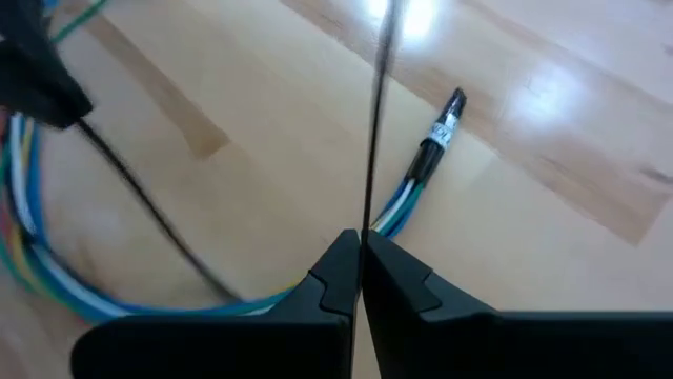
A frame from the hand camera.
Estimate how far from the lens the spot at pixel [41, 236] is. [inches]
6.1 inches

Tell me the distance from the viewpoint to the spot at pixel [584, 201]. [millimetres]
158 millimetres

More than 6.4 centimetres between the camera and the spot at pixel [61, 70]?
Yes

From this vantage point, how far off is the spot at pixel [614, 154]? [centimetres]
17.0 centimetres

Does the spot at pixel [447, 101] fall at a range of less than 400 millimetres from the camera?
Yes

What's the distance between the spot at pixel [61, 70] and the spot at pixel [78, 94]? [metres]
0.007 metres

